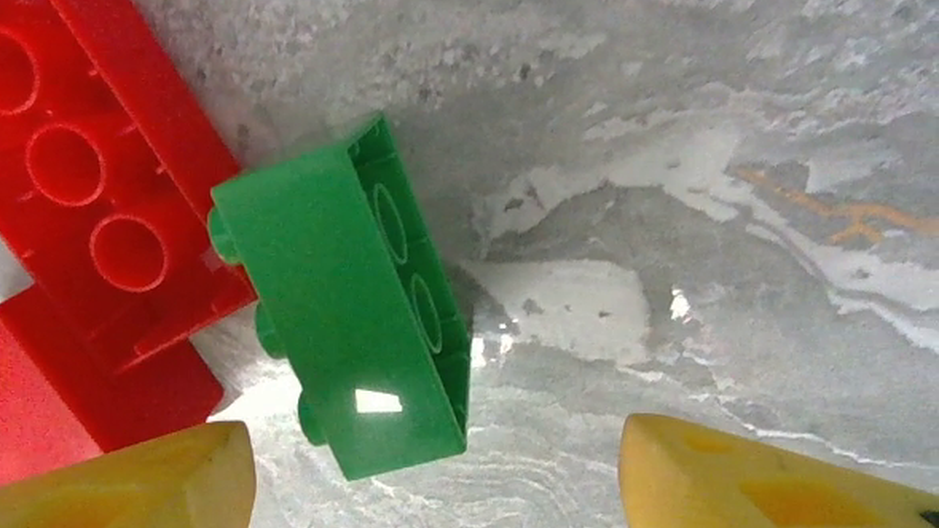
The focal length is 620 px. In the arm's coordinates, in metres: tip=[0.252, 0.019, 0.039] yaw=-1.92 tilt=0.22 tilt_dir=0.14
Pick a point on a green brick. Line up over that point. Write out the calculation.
Green brick: pixel (341, 308)
Spot straight below the gripper: (438, 448)
Gap right in the image: about -0.012 m
Gap up in the image: about 0.024 m
Image right, in the arm's axes = (cos(yaw), sin(yaw)) = (cos(-1.92), sin(-1.92)) = (-0.342, -0.940)
Image up, in the arm's axes = (-sin(yaw), cos(yaw)) = (0.940, -0.342)
Move = gap right * image right + gap up * image up = -0.012 * (-0.342, -0.940) + 0.024 * (0.940, -0.342) = (0.027, 0.003) m
Target = tip + move = (0.252, 0.019) + (0.027, 0.003) = (0.279, 0.022) m
Length of the move = sqrt(0.027^2 + 0.003^2) = 0.027 m
Lined up already (within 0.02 m)? 0.027 >= 0.02, so no
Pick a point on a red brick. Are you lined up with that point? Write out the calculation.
Red brick: pixel (70, 149)
Spot straight below the gripper: (438, 448)
Gap right in the image: about -0.056 m
Gap up in the image: about 0.045 m
Image right, in the arm's axes = (cos(yaw), sin(yaw)) = (cos(-1.92), sin(-1.92)) = (-0.342, -0.940)
Image up, in the arm's axes = (-sin(yaw), cos(yaw)) = (0.940, -0.342)
Move = gap right * image right + gap up * image up = -0.056 * (-0.342, -0.940) + 0.045 * (0.940, -0.342) = (0.061, 0.037) m
Target = tip + move = (0.252, 0.019) + (0.061, 0.037) = (0.313, 0.056) m
Length of the move = sqrt(0.061^2 + 0.037^2) = 0.071 m
Lined up (within 0.02 m)? 0.071 >= 0.02, so no
